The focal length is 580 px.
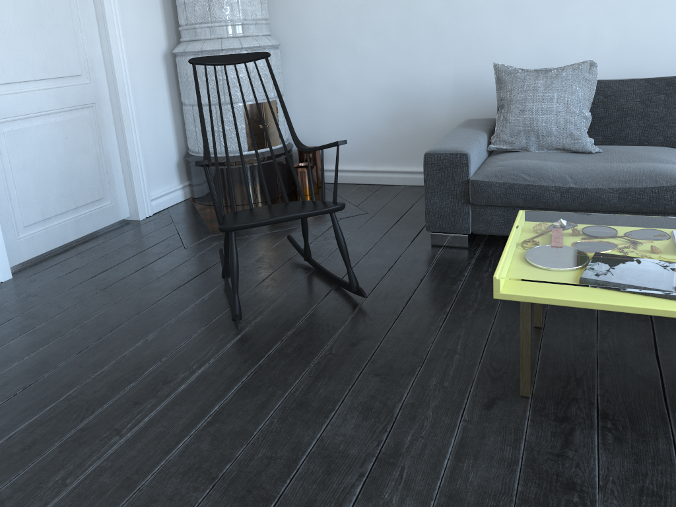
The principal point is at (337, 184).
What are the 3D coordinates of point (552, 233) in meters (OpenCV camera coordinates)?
(3.96, 0.91, 10.74)

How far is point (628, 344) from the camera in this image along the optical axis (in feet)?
6.25

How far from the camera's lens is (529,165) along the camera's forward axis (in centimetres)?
275

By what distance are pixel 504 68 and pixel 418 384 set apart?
197 cm

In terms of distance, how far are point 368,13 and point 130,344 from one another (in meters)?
2.64

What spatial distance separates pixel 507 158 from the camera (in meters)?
2.94

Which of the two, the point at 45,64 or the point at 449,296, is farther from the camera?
the point at 45,64

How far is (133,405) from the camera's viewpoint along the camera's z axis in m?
1.78

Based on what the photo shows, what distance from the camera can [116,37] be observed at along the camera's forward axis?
3.49 m

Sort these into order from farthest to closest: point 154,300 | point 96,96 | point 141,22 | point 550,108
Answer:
point 141,22 → point 96,96 → point 550,108 → point 154,300

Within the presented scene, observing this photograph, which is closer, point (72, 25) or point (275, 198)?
point (72, 25)

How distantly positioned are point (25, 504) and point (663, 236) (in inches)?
424

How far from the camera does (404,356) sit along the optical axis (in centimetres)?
194

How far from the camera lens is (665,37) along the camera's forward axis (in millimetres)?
3264

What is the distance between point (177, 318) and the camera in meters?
2.33

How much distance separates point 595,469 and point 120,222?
3.12 metres

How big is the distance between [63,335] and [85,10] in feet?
6.53

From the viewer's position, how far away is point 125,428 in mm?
1677

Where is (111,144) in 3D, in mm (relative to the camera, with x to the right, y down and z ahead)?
(-1400, -243, 3588)

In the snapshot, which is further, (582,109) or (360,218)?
(360,218)

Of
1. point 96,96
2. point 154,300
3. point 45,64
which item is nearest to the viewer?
point 154,300

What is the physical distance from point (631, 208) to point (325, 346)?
56.2 inches

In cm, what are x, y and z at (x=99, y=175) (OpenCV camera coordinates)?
(-144, -5, 351)
